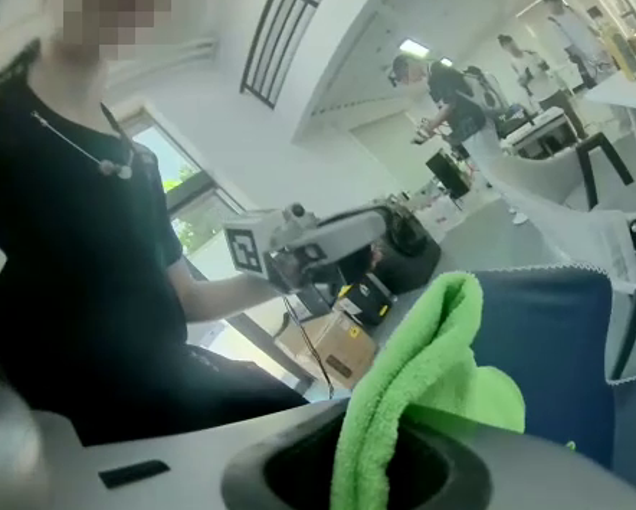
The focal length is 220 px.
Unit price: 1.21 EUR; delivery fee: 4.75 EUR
Please tell me whether point [407, 234] or point [238, 123] is farther from the camera.
As for point [407, 234] and point [238, 123], the farther away is point [238, 123].
How much extra depth does point [301, 185] have over the cloth near [399, 388]? Measure in cm.
The front-to-back separation from the cloth near [399, 388] back to point [301, 185] is 273 cm.
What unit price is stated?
1.21 EUR
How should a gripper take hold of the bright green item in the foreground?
Pinch a raised fold gently and lift.
Looking at this photo, what's the depth of point [194, 166]? Measure in cm.
From where the picture was taken, point [194, 166] is about 262 cm away.
How far is point [261, 225] from where the picture was taken? Measure in cm.
The range from the camera to point [261, 225] is 24 cm.
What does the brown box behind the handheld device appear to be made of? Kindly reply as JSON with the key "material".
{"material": "cardboard"}
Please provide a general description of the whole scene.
The photo shows a bright indoor workspace with white walls, viewed at a tilt. A person in dark clothing is holding a gripper-like device on the left, while a green cloth stands in the foreground near a blue surface. Several other people and pieces of equipment are visible in the background.
